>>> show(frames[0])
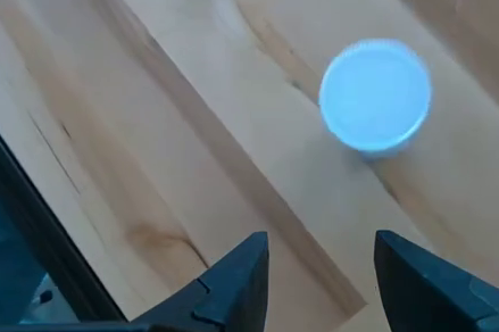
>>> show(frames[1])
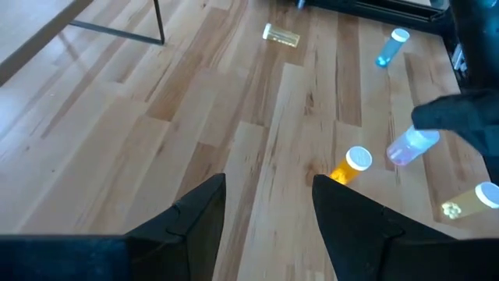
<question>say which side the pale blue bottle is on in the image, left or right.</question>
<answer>right</answer>
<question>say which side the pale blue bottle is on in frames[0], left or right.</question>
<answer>right</answer>
